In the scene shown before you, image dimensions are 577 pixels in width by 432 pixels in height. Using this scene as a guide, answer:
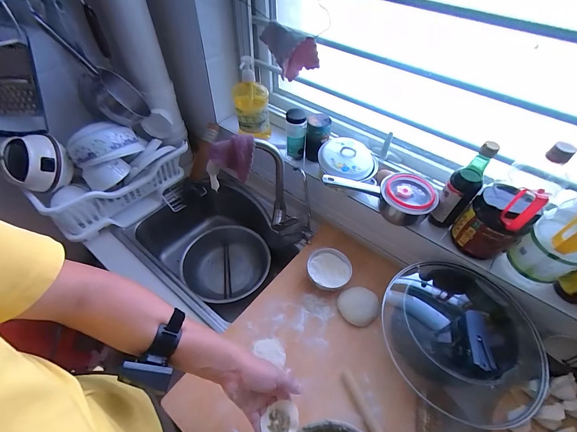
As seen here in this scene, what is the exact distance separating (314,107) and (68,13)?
743 millimetres

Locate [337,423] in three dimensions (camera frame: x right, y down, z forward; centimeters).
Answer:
(9.2, 39.1, 52.9)

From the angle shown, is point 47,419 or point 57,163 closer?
point 47,419

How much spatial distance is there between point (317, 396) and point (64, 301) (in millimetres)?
539

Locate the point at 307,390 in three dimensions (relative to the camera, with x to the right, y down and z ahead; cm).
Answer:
(4.3, 39.7, 64.1)

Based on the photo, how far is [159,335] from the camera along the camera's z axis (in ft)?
1.357

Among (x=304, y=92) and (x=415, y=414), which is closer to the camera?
(x=415, y=414)

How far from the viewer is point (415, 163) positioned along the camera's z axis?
0.817m

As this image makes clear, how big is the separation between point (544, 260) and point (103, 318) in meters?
0.811

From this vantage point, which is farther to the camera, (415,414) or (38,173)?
(38,173)

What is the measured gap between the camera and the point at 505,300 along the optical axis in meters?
0.662

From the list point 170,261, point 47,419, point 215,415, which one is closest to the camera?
point 47,419

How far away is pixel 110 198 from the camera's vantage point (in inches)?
33.66

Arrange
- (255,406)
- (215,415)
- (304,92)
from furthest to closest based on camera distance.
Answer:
(304,92), (215,415), (255,406)

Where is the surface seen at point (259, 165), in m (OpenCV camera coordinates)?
(-0.104, -0.177, 0.994)

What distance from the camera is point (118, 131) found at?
817 millimetres

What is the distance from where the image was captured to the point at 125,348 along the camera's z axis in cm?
41.0

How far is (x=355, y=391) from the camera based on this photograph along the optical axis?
0.640m

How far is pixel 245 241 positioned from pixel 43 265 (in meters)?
0.799

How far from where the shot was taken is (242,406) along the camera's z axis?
0.486 m

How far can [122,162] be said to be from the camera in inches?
33.86

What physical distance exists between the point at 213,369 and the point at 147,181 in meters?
0.670

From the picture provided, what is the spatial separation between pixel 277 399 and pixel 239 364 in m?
0.122
